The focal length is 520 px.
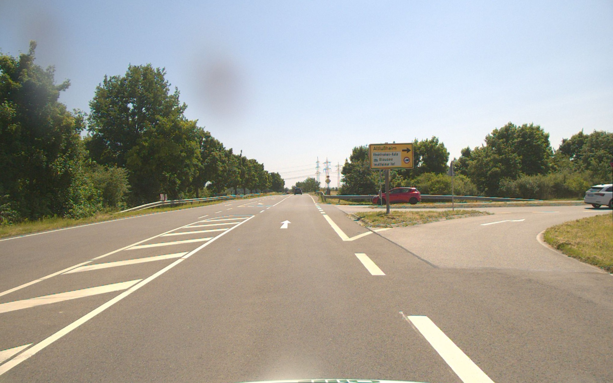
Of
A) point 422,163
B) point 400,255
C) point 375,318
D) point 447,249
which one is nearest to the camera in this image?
point 375,318

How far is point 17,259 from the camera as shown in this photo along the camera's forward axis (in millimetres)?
10983

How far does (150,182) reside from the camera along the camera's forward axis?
151 ft

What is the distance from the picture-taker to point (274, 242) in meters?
14.7

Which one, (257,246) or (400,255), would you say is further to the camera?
(257,246)

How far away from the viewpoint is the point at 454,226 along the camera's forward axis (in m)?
20.7

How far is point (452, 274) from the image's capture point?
931cm

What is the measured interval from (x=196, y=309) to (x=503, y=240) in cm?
1117

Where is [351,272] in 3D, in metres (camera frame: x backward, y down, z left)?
(-9.43, 1.47, -0.72)

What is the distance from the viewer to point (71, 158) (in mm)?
28351

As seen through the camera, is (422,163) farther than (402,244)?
Yes

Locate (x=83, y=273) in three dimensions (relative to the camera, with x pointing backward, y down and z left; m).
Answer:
(-9.26, 1.45, 4.10)

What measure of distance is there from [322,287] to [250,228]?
12.2m

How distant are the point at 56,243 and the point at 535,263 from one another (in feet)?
41.6

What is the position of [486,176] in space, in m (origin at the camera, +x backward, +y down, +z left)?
(-69.25, -1.46, -23.44)

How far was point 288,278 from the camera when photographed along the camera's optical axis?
8879 millimetres

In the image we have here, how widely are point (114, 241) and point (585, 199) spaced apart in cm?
2897

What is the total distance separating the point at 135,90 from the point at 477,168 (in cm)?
4484

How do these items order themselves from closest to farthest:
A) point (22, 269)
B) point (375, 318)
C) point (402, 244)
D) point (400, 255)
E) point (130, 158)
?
point (375, 318)
point (22, 269)
point (400, 255)
point (402, 244)
point (130, 158)

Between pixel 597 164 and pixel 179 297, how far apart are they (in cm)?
7497

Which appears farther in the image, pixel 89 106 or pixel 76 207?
pixel 89 106

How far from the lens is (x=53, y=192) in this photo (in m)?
28.2

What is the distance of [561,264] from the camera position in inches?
419
